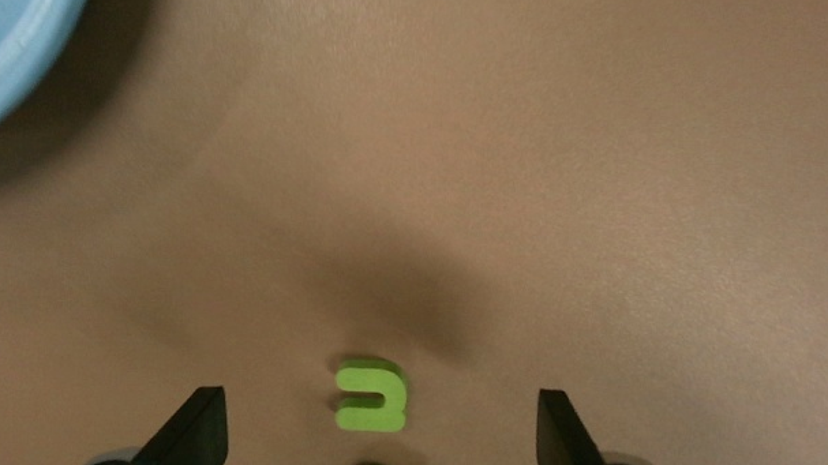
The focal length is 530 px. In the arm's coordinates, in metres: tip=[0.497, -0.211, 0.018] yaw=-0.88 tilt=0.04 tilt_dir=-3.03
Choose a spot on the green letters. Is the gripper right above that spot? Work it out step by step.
Green letters: pixel (371, 396)
Going straight down, the gripper lands at: (386, 394)
Error right in the picture ≈ -0.005 m
Error up in the picture ≈ -0.003 m
Picture right, in the arm's axes = (cos(yaw), sin(yaw)) = (cos(-0.88), sin(-0.88)) = (0.637, -0.771)
Picture up, in the arm's axes = (-sin(yaw), cos(yaw)) = (0.771, 0.637)
Move = error right × picture right + error up × picture up = -0.005 × (0.637, -0.771) + (-0.003) × (0.771, 0.637) = (-0.005, 0.002) m
Target = tip + move = (0.497, -0.211) + (-0.005, 0.002) = (0.492, -0.209) m
Distance to move = √((-0.005)² + 0.002²) = 0.005 m
Lined up (within 0.02 m)? 0.005 < 0.02, so yes
